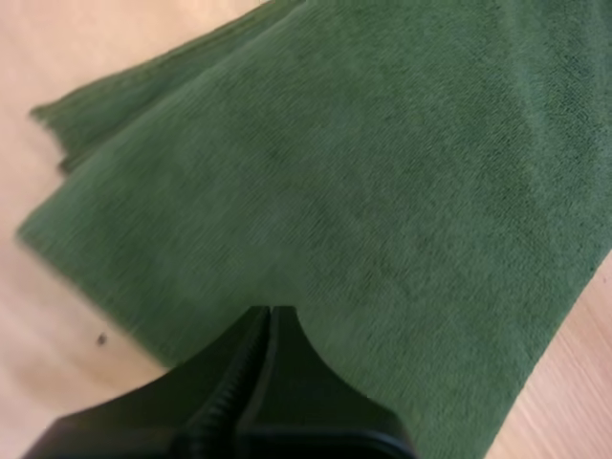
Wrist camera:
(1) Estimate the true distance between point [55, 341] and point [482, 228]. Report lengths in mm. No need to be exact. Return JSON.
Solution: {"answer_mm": 174}
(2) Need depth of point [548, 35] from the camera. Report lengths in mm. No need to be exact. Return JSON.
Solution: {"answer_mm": 194}
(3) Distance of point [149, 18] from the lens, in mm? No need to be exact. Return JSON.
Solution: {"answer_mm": 145}
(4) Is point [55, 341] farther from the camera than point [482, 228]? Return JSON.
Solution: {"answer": false}
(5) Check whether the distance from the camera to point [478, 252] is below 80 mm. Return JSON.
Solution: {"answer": false}
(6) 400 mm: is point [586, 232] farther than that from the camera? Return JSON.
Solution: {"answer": false}
